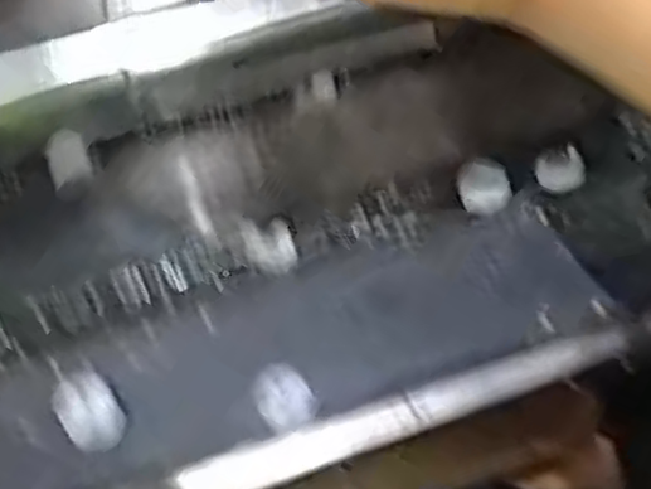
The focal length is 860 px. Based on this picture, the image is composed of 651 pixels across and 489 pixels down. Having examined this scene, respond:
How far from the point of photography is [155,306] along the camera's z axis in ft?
1.705

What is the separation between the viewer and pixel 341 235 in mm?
515

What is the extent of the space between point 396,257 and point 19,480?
23.8cm

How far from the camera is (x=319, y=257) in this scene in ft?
1.669

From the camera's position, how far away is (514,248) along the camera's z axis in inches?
19.81

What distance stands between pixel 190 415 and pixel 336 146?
181 millimetres

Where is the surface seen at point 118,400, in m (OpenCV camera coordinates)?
(-0.112, 0.086, 0.494)

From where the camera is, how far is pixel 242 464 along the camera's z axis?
1.326 feet

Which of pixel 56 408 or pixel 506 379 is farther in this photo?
pixel 56 408

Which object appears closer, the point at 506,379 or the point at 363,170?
the point at 506,379

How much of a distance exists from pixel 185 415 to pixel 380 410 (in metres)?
0.138

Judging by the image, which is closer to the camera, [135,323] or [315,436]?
[315,436]

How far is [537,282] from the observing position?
49.8cm

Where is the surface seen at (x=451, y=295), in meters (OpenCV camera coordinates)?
(0.075, 0.030, 0.505)

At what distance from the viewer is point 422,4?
349mm

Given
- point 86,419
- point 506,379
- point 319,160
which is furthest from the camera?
point 319,160

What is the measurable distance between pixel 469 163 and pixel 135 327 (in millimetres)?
219

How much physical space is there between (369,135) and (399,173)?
3.0 centimetres

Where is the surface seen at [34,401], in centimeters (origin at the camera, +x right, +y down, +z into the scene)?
(-16.1, 8.8, 50.6)

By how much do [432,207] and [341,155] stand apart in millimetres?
65

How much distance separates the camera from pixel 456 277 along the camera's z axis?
19.86 inches

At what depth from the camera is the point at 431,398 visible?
40.1cm

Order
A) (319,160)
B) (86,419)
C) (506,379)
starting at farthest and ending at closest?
(319,160), (86,419), (506,379)
